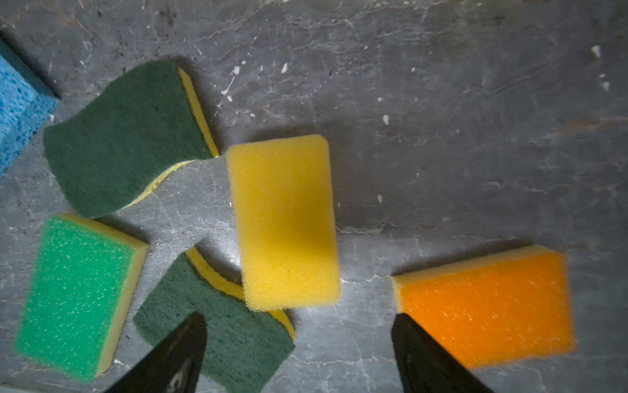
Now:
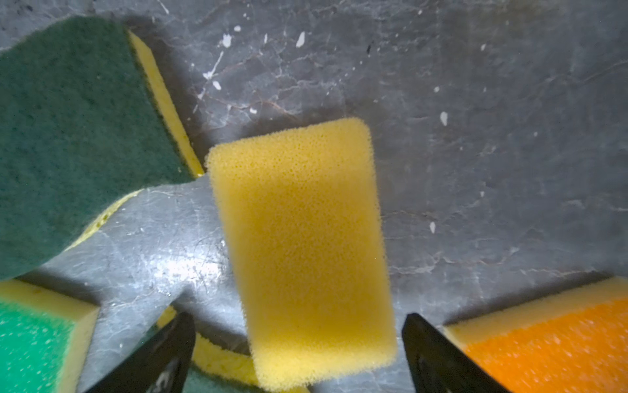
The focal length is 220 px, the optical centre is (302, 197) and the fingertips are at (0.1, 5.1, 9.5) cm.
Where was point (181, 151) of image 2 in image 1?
[205, 140]
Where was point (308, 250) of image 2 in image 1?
[284, 217]
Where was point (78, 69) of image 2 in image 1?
[150, 90]
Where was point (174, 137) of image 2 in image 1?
[202, 130]
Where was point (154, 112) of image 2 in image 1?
[190, 115]
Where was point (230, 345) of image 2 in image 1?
[233, 278]
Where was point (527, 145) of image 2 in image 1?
[451, 139]
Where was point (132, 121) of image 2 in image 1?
[178, 120]
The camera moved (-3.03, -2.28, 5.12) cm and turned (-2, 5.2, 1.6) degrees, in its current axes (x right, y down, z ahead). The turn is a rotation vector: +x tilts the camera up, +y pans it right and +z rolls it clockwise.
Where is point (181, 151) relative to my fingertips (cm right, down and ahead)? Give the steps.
Same point in image 1: (205, 140)
Lens distortion: small, but non-square pixels can throw off triangulation
Estimated depth ≈ 9.9 cm
Right of the camera ≈ -5.4 cm
Down from the camera ≈ -1.9 cm
Offset = (right, down, depth) - fingertips = (-5.4, -1.9, 9.9) - (0.1, 5.1, 9.5) = (-5.5, -7.0, 0.4) cm
If I closed now, would that point be between the fingertips? no
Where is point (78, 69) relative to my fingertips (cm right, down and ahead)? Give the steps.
Same point in image 1: (150, 90)
Lens distortion: small
With the camera's turn undone = (150, 90) rotated by (2, -5.2, -1.6) degrees = (112, 77)
Parallax in x = 112 - 78 = 34 px
Pixels from centre = 112 - 302 = -190 px
Depth = (focal length * move right - pixels from centre * move ahead) / parallax = (220 * (-3.03) - (-190) * 5.12) / 34 = (-666.6 - (-972.8)) / 34 = 306.2 / 34 = 9.0 cm
Right of the camera ≈ -9.2 cm
Down from the camera ≈ -4.9 cm
Offset = (right, down, depth) - fingertips = (-9.2, -4.9, 9.0) - (0.1, 5.1, 9.5) = (-9.3, -10.0, -0.5) cm
If I closed now, would that point be between the fingertips? no
